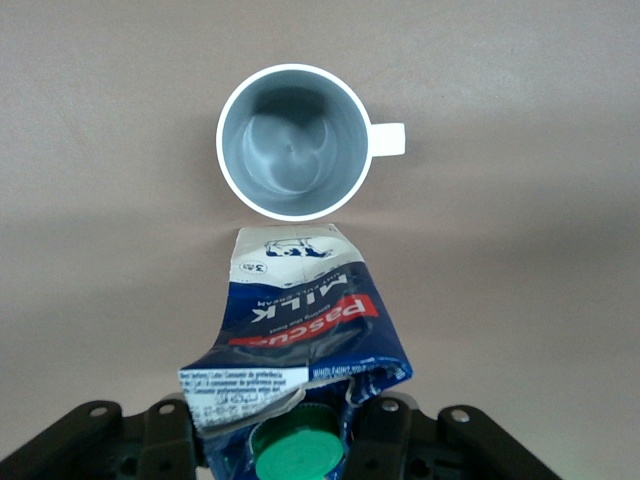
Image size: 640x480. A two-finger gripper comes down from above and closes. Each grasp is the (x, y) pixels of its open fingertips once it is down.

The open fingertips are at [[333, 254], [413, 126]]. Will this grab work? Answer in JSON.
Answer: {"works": false, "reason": "slips"}

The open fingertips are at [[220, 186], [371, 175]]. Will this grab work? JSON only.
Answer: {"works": true}

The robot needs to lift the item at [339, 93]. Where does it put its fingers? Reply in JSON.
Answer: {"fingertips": [[283, 226], [350, 85]]}

